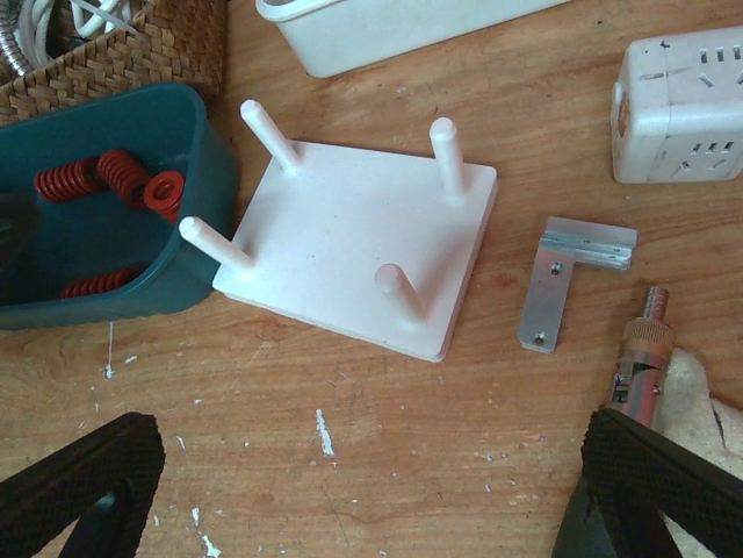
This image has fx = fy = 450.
Operator: Quick one: gripper-relative move to the white power block, all three components in mm?
Robot: right 139 mm, then up 48 mm, then forward 149 mm
Operator: how far is the metal bracket away from the gripper tips
Report lengths in mm.
Robot: about 171 mm
